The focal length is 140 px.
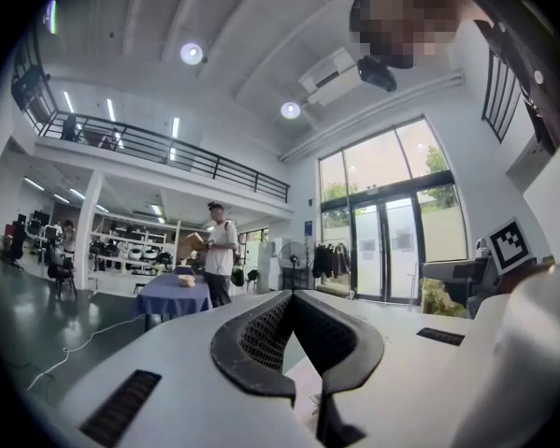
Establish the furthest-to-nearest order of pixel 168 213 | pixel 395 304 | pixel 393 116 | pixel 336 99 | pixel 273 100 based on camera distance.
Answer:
pixel 168 213 > pixel 273 100 > pixel 336 99 > pixel 393 116 > pixel 395 304

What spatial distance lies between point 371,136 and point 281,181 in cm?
316.6

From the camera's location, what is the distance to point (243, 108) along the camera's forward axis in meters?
3.96

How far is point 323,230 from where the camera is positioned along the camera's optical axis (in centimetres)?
402.9

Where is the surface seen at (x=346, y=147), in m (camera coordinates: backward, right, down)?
(-3.756, 2.015, -2.369)

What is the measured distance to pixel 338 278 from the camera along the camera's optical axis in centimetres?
341.8

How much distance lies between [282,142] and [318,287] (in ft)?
16.84

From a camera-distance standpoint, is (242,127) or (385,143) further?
(242,127)

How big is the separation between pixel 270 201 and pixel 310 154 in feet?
7.35

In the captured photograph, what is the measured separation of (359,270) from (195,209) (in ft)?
16.03

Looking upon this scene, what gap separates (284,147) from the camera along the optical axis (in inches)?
198.38

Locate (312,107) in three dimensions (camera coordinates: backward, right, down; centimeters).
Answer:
(-357.5, 96.5, -365.0)

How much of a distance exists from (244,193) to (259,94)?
3.25m

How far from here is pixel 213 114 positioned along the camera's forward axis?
3.39 metres

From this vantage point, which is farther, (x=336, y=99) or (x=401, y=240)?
(x=336, y=99)

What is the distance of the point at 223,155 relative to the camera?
3.76 meters

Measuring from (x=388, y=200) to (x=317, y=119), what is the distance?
349.7 cm

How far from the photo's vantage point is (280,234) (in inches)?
195.67

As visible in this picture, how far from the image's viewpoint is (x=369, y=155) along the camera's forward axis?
3181 mm

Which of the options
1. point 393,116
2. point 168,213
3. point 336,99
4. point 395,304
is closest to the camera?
point 395,304

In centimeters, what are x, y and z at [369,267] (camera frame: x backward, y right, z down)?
(-283.3, 204.7, 100.6)

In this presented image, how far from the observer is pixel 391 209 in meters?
2.65
